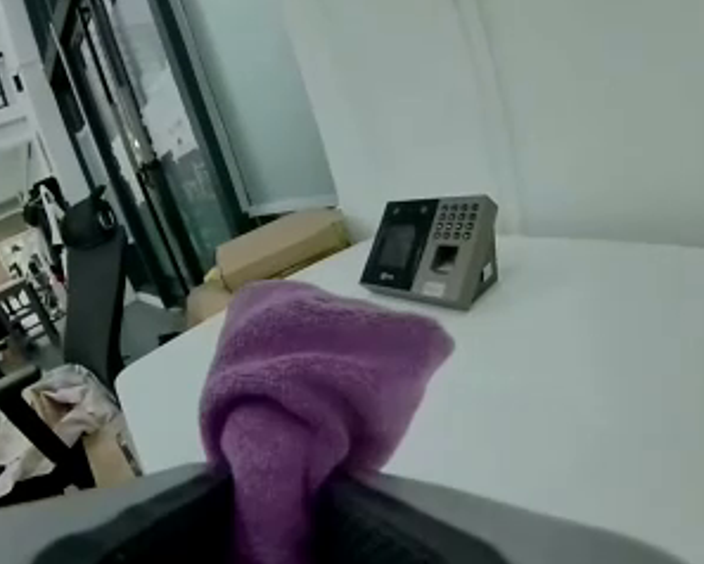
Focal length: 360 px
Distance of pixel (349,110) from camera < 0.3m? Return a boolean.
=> False
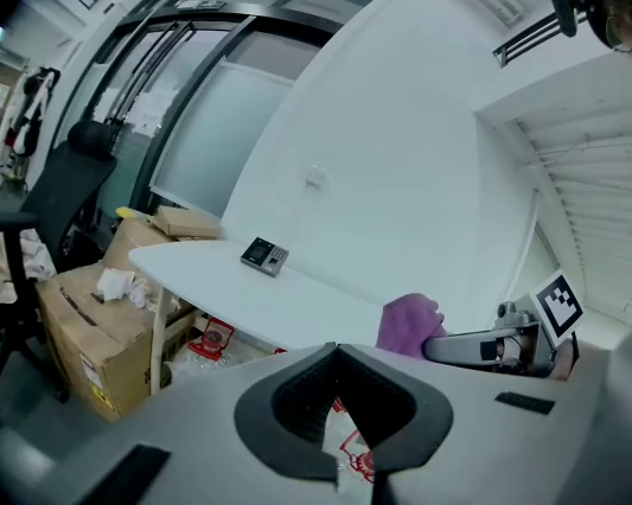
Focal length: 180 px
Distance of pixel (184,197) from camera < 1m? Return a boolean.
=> False
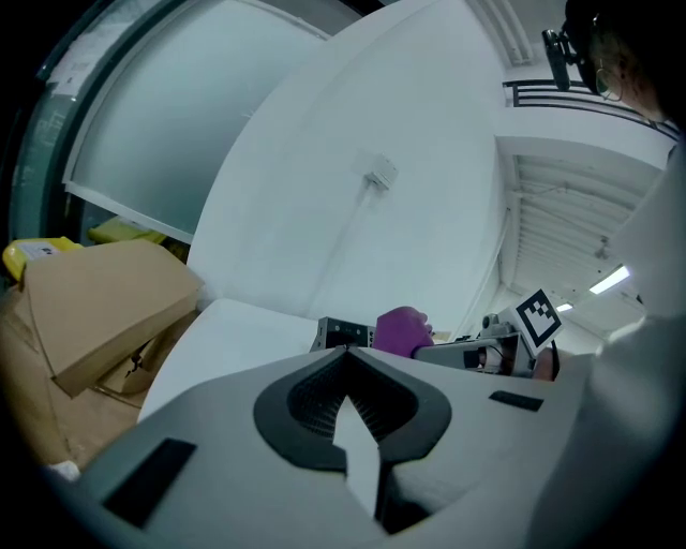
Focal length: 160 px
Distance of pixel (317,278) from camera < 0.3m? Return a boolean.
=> False
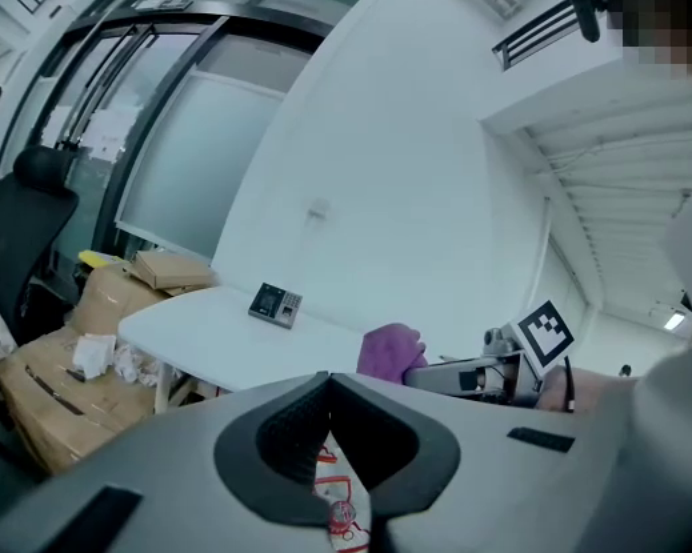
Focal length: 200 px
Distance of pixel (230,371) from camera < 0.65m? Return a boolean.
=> True
